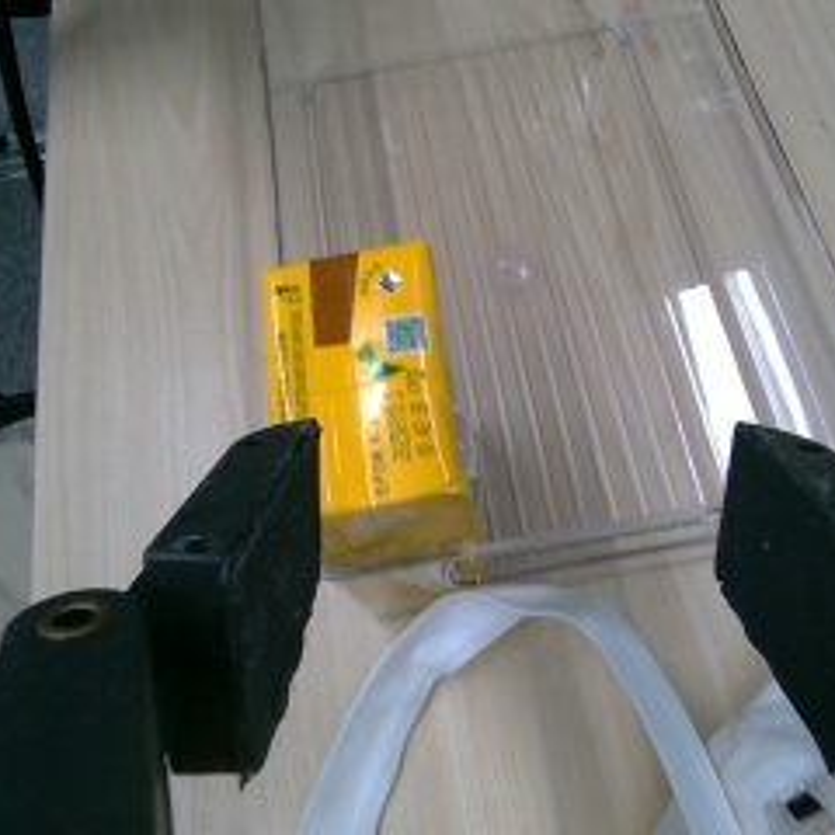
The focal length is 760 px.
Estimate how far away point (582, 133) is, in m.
0.333
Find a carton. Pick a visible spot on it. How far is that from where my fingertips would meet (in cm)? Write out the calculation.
Where the fingertips would meet: pixel (507, 461), depth ≈ 11.2 cm
Carton: pixel (377, 398), depth ≈ 16.1 cm
Ahead = object depth − fingertip depth = 16.1 − 11.2 = 4.9 cm
Right of the fingertips ≈ -2.4 cm
Down from the fingertips ≈ -1.1 cm
Total distance = √(ahead² + right² + down²) = √(4.9² + (-2.4)² + (-1.1)²) = 5.6 cm
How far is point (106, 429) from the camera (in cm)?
29.4
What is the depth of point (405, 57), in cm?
36.0
